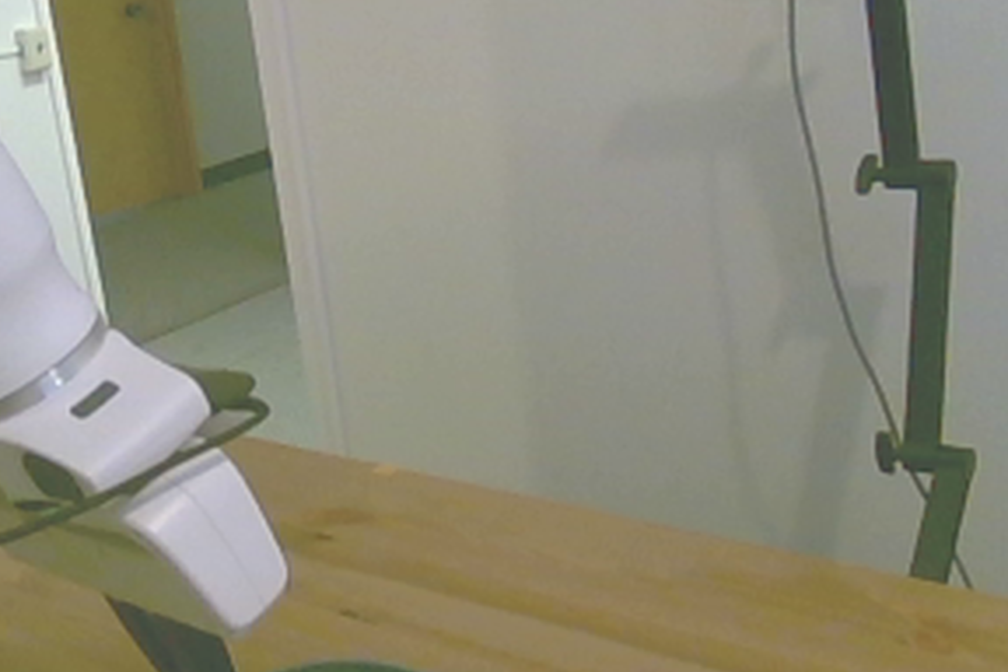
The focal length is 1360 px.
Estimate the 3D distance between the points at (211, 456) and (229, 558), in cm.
4.1
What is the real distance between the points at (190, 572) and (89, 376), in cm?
9.2
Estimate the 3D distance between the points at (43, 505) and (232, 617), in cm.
10.0
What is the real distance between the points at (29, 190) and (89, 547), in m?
0.164
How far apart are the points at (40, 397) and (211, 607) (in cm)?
10.9
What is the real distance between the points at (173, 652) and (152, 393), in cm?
15.3
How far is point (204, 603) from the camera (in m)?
0.545
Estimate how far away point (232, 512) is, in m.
0.550
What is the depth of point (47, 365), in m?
0.551
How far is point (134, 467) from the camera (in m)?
0.529
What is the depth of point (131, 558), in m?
0.579
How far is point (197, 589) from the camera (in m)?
0.541
